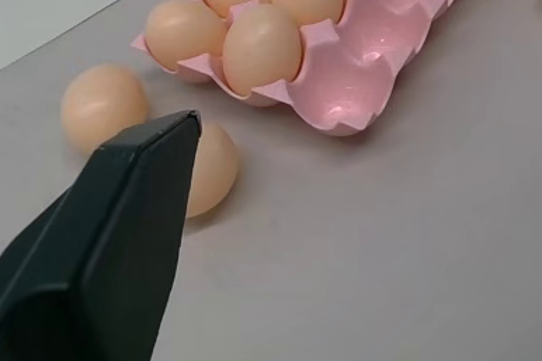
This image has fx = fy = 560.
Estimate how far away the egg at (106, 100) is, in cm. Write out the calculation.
True size ≈ 4.1 cm
Endpoints: (62, 126), (140, 81)
Apparent size = √((140 - 62)² + (126 - 81)²) = 90 px
Depth = focal length × true size / apparent size = 560 × 4.1 / 90 = 25.5 cm
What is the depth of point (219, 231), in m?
0.235
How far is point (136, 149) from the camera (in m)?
0.076
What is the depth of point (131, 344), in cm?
7.0
